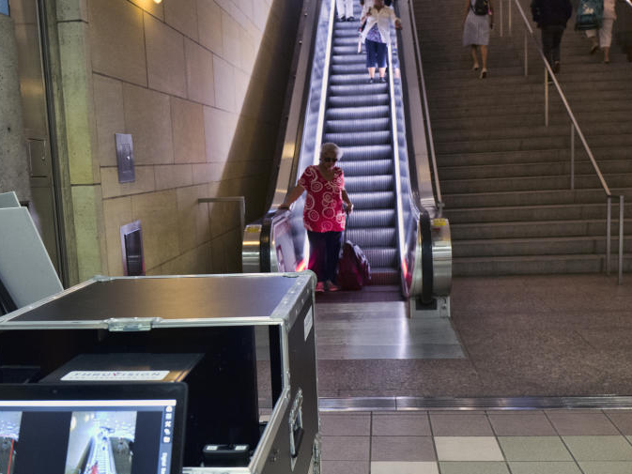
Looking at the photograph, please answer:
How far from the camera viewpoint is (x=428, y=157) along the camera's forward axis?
7.75 metres

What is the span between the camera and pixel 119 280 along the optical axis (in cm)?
224

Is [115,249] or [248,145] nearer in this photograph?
[115,249]

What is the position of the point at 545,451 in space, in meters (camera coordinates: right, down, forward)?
(1.05, 0.99, 3.38)

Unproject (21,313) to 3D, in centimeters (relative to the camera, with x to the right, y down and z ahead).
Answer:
(-68, 18, 172)

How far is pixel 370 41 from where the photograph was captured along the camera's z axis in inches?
390

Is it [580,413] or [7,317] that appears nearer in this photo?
[7,317]

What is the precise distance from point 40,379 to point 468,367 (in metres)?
3.47

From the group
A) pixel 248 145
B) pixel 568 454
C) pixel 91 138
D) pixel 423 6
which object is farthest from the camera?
pixel 423 6

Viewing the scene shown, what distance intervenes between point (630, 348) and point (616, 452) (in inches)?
68.0

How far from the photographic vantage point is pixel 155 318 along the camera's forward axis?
61.2 inches

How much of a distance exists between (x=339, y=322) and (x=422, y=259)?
0.82m

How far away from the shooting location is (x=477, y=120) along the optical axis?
9.86m

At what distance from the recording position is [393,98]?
373 inches

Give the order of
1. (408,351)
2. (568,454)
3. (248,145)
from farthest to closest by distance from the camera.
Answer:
(248,145) → (408,351) → (568,454)

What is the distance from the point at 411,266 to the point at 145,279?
4301 millimetres

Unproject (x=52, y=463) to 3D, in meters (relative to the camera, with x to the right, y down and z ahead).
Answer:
(-0.44, 0.37, 1.23)

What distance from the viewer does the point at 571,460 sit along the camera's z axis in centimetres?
327

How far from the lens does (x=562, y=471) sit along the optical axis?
3.17 m

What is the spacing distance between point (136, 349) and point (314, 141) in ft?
25.3

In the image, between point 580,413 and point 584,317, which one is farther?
point 584,317

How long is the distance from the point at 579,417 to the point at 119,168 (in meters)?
3.03

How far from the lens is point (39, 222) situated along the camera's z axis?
399 centimetres
